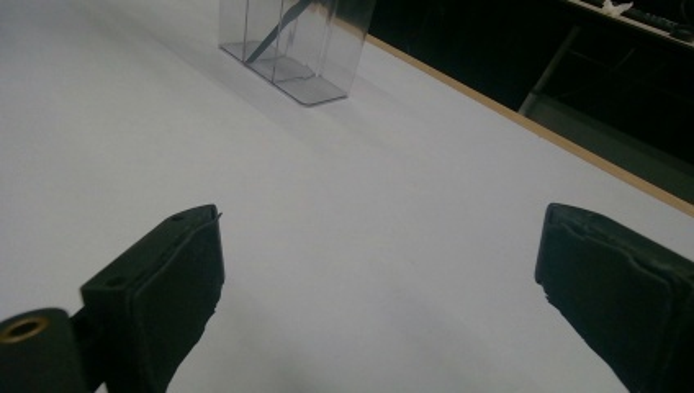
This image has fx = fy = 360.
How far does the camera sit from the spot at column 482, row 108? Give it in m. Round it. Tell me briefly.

About 0.40 m.

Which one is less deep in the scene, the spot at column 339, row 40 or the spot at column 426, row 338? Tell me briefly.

It looks like the spot at column 426, row 338 is nearer.

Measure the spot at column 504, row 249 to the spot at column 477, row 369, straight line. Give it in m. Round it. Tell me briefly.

The distance is about 0.09 m.

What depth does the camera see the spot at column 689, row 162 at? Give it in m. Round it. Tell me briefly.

1.31 m or so.

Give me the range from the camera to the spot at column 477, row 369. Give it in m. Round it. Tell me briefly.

The depth is 0.16 m.

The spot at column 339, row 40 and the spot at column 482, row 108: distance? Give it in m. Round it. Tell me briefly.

Approximately 0.20 m.

